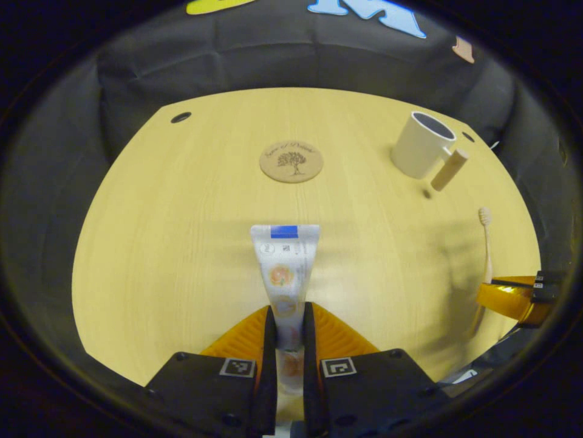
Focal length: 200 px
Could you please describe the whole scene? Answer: A gripper with orange fingers is holding a white tube or packet with a blue end above a light wooden table. On the table there are also a round coaster with a tree design, a white mug with a wooden handle and a toothbrush, with another orange and black gripper part at the right. Dark material surrounds the table, and parts of colourful letters or shapes are visible at the top.
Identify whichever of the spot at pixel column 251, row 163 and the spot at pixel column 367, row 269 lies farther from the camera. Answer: the spot at pixel column 251, row 163
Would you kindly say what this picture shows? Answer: It shows a gripper holding a white tube or packet over a light wooden table with a mug, a round coaster and a toothbrush on it.
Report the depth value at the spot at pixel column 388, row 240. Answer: 8.7 inches
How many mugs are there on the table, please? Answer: There is one mug.
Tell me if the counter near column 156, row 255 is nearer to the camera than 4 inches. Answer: nope
